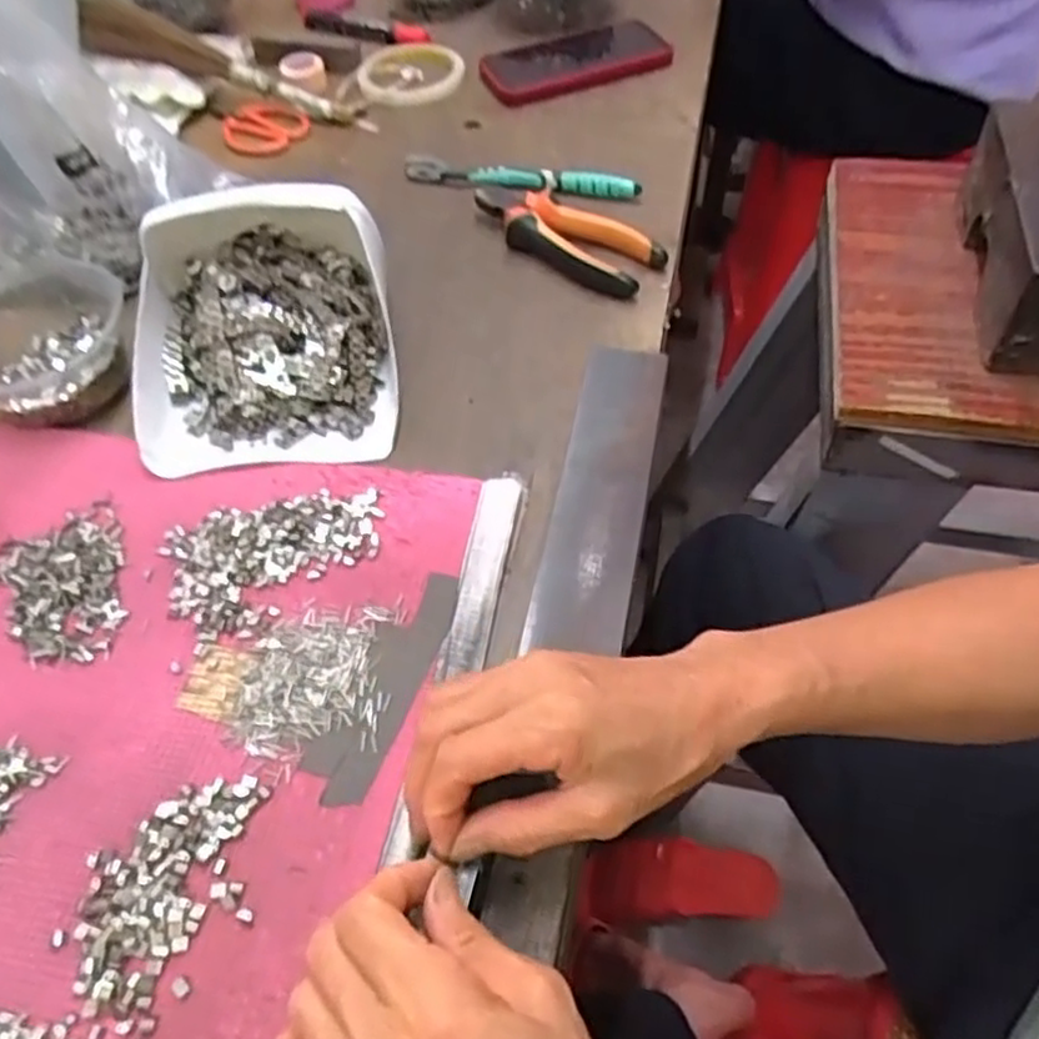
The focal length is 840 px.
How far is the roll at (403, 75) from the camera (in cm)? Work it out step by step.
Edges: (356, 79), (465, 71)
Actual size parallel to the image plane ≈ 10.1 cm
Size in the image = √((465 − 356)² + (79 − 71)²) = 109 px
Distance from the camera = focal length × actual size / size in the image = 840 × 10.1 / 109 = 77.8 cm
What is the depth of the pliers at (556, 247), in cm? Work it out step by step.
Edges: (474, 199), (637, 281)
Actual size parallel to the image plane ≈ 13.2 cm
Size in the image = √((637 − 474)² + (281 − 199)²) = 182 px
Distance from the camera = focal length × actual size / size in the image = 840 × 13.2 / 182 = 60.9 cm
